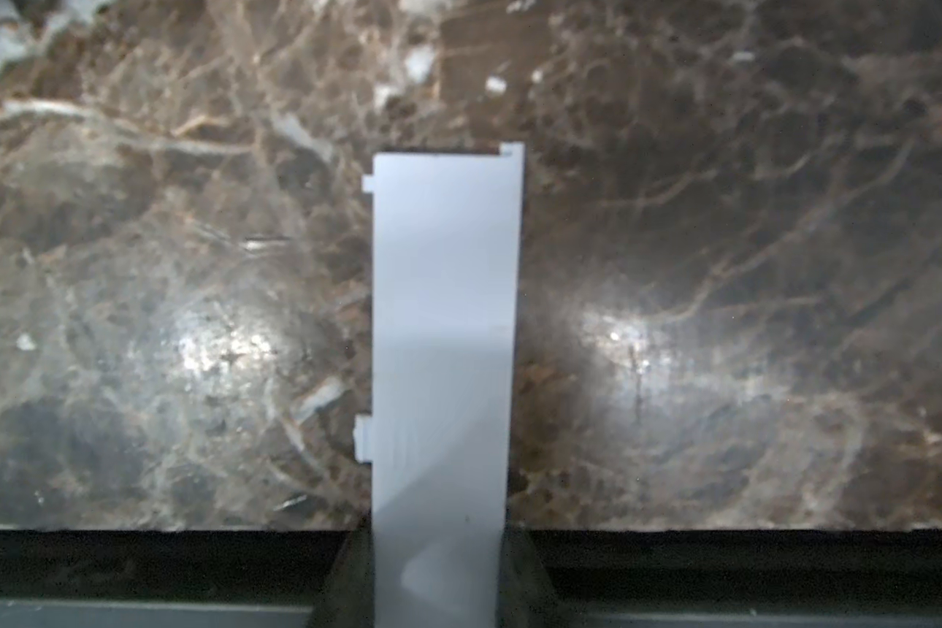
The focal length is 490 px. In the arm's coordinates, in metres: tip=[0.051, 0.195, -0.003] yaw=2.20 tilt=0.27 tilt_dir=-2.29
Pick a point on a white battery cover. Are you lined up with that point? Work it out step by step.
White battery cover: at (447, 305)
Spot straight below the gripper: (437, 542)
Offset right in the image ≈ 0.001 m
Offset up in the image ≈ 0.045 m
Image right, in the arm's axes = (cos(yaw), sin(yaw)) = (cos(2.20), sin(2.20)) = (-0.589, 0.808)
Image up, in the arm's axes = (-sin(yaw), cos(yaw)) = (-0.808, -0.589)
Move = offset right · image right + offset up · image up = 0.001 · (-0.589, 0.808) + 0.045 · (-0.808, -0.589) = (-0.037, -0.026) m
Goal = tip + move = (0.051, 0.195) + (-0.037, -0.026) = (0.014, 0.169) m
Distance to move = √((-0.037)² + (-0.026)²) = 0.045 m
Lined up (within 0.02 m)? 0.045 ≥ 0.02, so no
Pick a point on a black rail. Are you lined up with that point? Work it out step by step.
Black rail: at (45, 568)
Spot straight below the gripper: (437, 542)
Offset right in the image ≈ -0.082 m
Offset up in the image ≈ -0.011 m
Image right, in the arm's axes = (cos(yaw), sin(yaw)) = (cos(2.20), sin(2.20)) = (-0.589, 0.808)
Image up, in the arm's axes = (-sin(yaw), cos(yaw)) = (-0.808, -0.589)
Move = offset right · image right + offset up · image up = -0.082 · (-0.589, 0.808) + (-0.011) · (-0.808, -0.589) = (0.057, -0.060) m
Goal = tip + move = (0.051, 0.195) + (0.057, -0.060) = (0.108, 0.135) m
Distance to move = √(0.057² + (-0.060)²) = 0.083 m
Lined up (within 0.02 m)? 0.083 ≥ 0.02, so no
